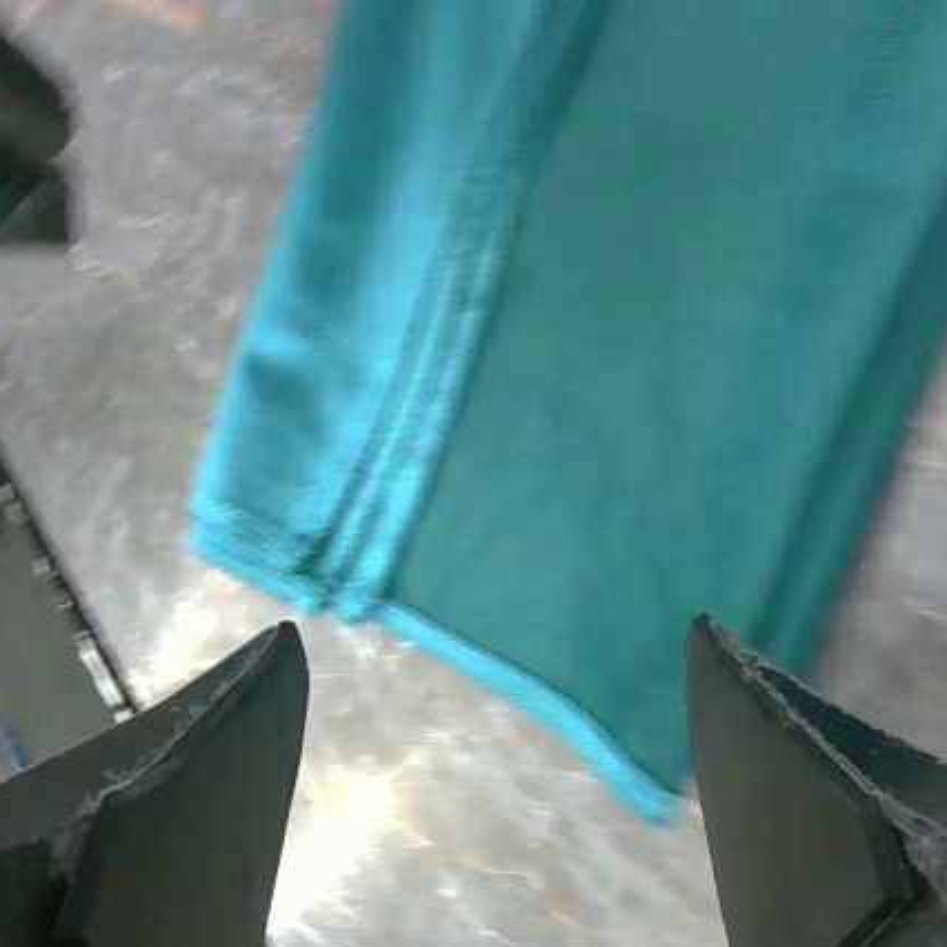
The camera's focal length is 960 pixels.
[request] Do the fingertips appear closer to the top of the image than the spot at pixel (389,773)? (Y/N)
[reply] Y
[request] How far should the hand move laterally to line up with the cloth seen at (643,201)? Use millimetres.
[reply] right 32 millimetres
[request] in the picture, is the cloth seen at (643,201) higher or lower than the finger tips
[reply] higher
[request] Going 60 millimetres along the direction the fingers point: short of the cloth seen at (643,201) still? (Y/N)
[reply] Y
